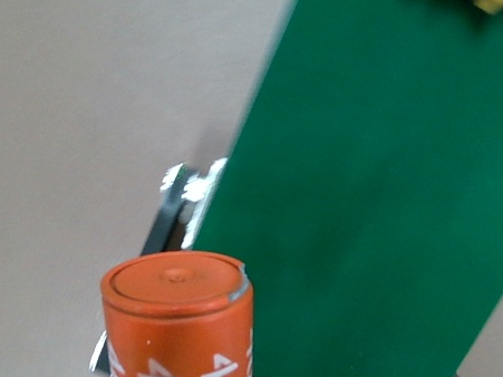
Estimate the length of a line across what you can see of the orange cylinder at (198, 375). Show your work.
True size: about 4.2 cm
Endpoints: (110, 375), (251, 375)
Size in pixels = 251 - 110 = 141 px
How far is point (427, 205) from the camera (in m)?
0.199
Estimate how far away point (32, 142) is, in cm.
28.1
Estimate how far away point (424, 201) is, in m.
0.199
